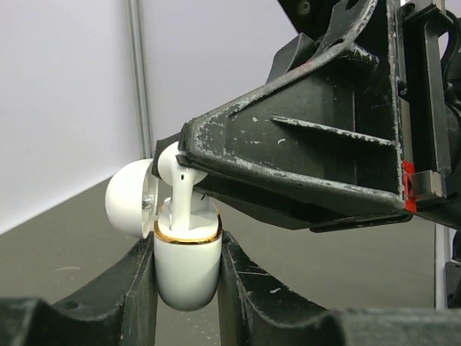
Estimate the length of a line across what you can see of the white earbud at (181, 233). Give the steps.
Actual size ≈ 4.9 cm
Edge pixels: (135, 163), (216, 285)
Size in pixels = √((216 - 135)² + (285 - 163)²) = 146 px
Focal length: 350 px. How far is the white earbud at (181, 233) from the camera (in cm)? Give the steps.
Distance from the camera = focal length · actual size / size in pixels = 350 · 4.9 / 146 = 11.7 cm
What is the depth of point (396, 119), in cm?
12.8
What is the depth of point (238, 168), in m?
0.108
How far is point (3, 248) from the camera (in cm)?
62.9
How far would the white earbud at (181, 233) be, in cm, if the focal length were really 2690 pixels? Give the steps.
Distance from the camera = focal length · actual size / size in pixels = 2690 · 4.9 / 146 = 90.3 cm
